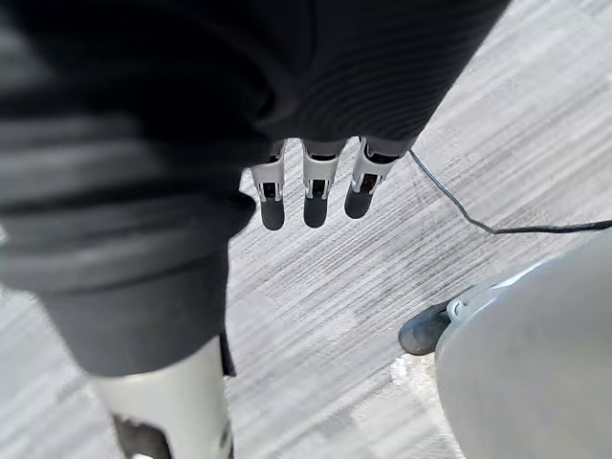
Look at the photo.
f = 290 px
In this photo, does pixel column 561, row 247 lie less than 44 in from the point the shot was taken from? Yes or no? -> yes
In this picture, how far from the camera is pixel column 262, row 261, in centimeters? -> about 63.2 cm
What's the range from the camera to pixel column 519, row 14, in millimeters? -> about 580 mm
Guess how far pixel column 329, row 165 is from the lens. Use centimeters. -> about 14.6 cm
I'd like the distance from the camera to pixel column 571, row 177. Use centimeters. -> about 51.8 cm
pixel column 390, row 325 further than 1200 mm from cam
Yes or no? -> no
